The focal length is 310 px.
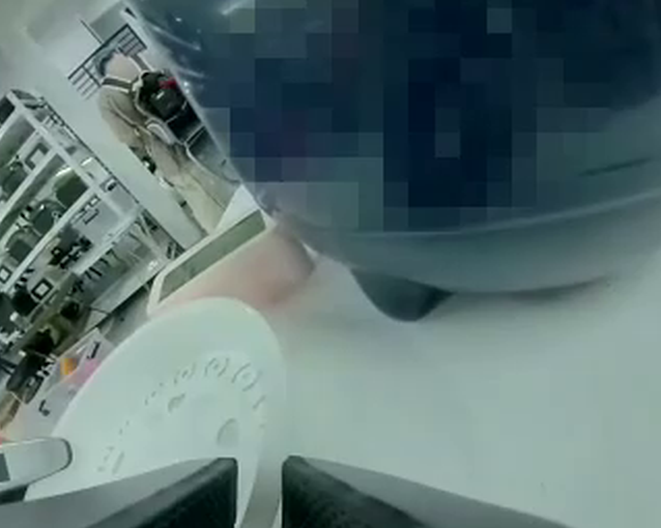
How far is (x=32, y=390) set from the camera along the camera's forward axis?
2216 mm

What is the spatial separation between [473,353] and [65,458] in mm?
252

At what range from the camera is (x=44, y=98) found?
1834 millimetres

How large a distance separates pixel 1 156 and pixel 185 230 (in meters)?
1.796

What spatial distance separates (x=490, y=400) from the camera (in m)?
0.130

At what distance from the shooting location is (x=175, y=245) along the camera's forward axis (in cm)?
276.1

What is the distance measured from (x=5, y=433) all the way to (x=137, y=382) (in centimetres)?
421.1

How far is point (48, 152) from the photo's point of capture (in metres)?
1.728

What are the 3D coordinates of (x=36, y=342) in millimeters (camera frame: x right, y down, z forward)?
(-2367, 595, 1793)

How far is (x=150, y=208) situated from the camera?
2.530 metres

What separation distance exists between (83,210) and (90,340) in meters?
1.086

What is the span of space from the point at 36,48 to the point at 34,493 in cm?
338.2

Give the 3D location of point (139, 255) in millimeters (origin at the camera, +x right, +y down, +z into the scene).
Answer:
(-1853, -120, 2713)

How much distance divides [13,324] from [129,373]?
2607 millimetres

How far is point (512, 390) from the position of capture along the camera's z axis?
0.422 ft

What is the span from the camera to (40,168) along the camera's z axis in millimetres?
1733

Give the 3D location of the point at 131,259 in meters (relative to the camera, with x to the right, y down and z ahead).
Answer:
(-1.954, -0.082, 2.710)

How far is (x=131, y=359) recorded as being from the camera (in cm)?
16.9
